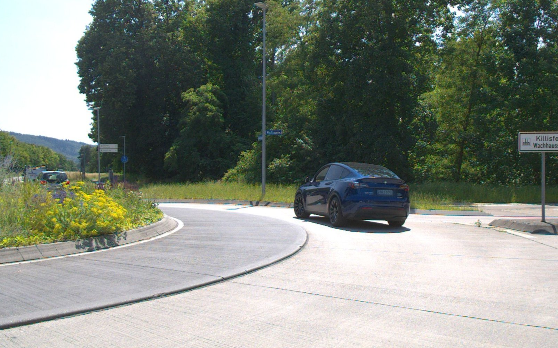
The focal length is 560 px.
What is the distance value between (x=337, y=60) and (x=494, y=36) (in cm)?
965

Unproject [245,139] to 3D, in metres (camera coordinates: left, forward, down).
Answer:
(2.95, 50.13, -2.94)

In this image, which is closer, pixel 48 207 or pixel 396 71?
pixel 48 207

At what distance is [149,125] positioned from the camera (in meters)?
54.6

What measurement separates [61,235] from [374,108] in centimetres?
2547

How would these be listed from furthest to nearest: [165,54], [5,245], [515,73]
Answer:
[165,54] > [515,73] > [5,245]

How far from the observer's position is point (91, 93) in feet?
173

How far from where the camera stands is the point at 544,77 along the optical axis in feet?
96.9

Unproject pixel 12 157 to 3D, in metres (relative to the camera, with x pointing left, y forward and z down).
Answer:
(7.11, 15.29, -0.42)

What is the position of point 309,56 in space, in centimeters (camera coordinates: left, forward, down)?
(-192, 3523, -705)

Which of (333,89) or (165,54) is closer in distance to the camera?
(333,89)

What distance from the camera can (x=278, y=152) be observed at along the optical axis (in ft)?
125

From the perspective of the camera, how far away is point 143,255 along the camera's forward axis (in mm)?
8976

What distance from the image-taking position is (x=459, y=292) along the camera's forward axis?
6.81 meters

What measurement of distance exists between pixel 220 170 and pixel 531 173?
82.9 ft

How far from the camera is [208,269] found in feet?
25.4

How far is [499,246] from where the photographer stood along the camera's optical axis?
1084 centimetres

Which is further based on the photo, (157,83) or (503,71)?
(157,83)

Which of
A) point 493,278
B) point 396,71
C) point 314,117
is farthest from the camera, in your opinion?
point 314,117

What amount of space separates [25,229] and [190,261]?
3.02 metres

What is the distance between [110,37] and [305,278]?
5051cm

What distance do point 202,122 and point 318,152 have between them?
15.0 meters

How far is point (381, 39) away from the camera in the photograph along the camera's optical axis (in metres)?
34.1
